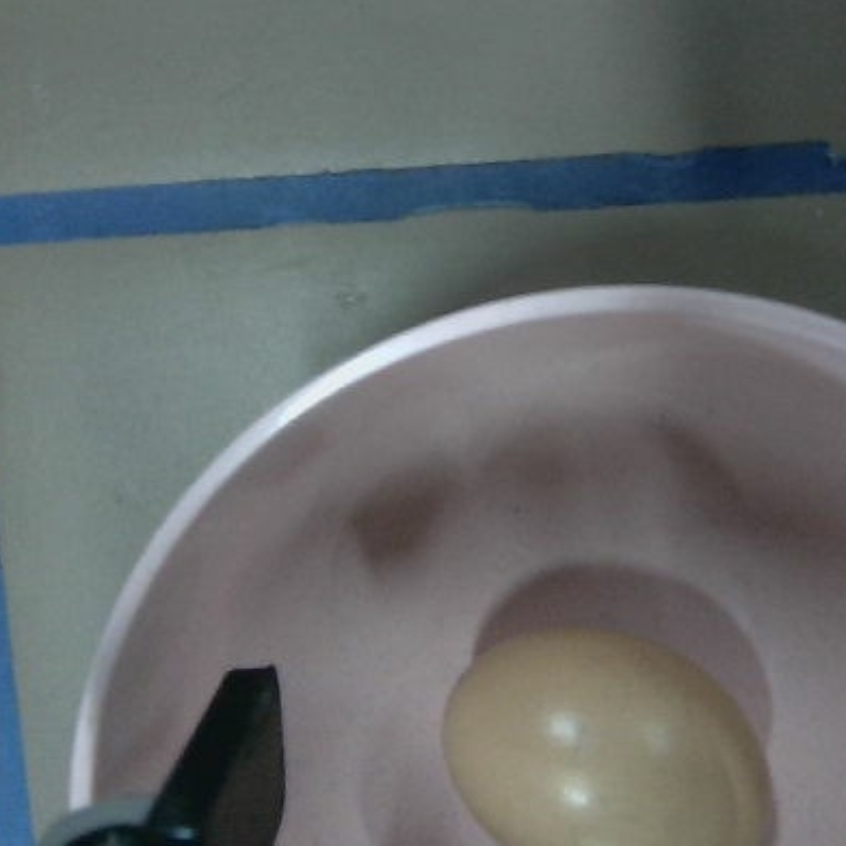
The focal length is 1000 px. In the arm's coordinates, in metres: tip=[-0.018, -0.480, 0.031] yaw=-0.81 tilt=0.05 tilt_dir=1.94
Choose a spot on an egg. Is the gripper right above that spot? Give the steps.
Egg: at (604, 749)
Going straight down, the gripper lands at: (577, 666)
Gap right in the picture ≈ 0.004 m
Gap up in the picture ≈ -0.012 m
Picture right, in the arm's axes = (cos(yaw), sin(yaw)) = (cos(-0.81), sin(-0.81)) = (0.689, -0.724)
Picture up, in the arm's axes = (-sin(yaw), cos(yaw)) = (0.724, 0.689)
Move = gap right × picture right + gap up × picture up = 0.004 × (0.689, -0.724) + (-0.012) × (0.724, 0.689) = (-0.006, -0.011) m
Goal = tip + move = (-0.018, -0.480) + (-0.006, -0.011) = (-0.024, -0.491) m
Length of the move = √((-0.006)² + (-0.011)²) = 0.013 m
Lined up (within 0.02 m)? 0.013 < 0.02, so yes
